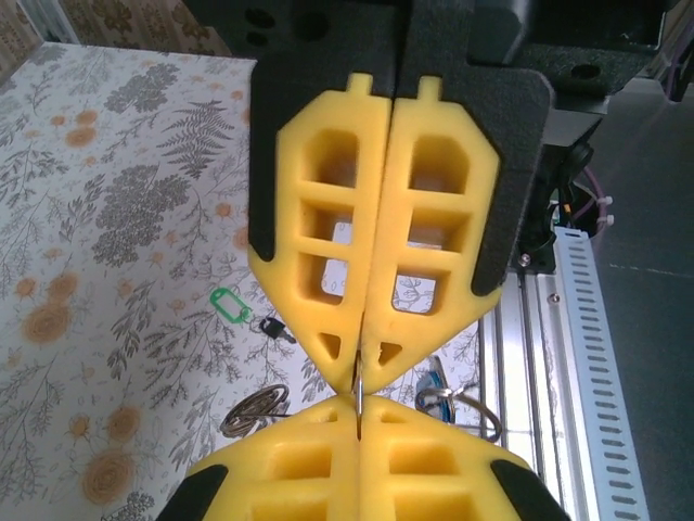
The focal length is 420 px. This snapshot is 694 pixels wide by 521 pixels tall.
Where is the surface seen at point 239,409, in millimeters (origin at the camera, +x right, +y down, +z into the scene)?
(-99, 131, 372)

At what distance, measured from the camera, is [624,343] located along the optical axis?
419mm

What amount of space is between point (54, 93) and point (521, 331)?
0.720 meters

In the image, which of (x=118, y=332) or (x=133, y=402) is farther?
(x=118, y=332)

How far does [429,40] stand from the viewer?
7.0 cm

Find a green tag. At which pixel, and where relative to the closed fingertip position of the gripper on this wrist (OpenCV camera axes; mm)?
[230, 304], offset (-126, 10, 342)

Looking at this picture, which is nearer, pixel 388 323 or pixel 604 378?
pixel 388 323

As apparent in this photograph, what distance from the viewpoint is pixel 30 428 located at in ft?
1.205

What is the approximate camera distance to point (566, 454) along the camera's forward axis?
36.1 centimetres

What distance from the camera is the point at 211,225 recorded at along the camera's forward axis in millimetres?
492

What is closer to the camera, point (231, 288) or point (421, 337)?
point (421, 337)

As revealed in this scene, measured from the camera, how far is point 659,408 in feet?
1.261

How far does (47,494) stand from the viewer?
34.0 centimetres

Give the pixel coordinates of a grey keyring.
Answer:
(483, 413)

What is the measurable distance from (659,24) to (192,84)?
26.34 inches

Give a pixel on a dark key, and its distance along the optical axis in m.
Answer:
(273, 328), 0.421 m

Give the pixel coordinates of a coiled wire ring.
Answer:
(255, 410)

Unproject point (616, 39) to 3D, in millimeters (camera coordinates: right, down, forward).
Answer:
(56, -47, 88)

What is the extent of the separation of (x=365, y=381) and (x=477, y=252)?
35 millimetres

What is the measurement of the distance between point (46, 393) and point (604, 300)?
558mm

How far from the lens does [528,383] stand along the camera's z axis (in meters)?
0.395

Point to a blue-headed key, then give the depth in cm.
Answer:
(436, 380), 39.4 cm
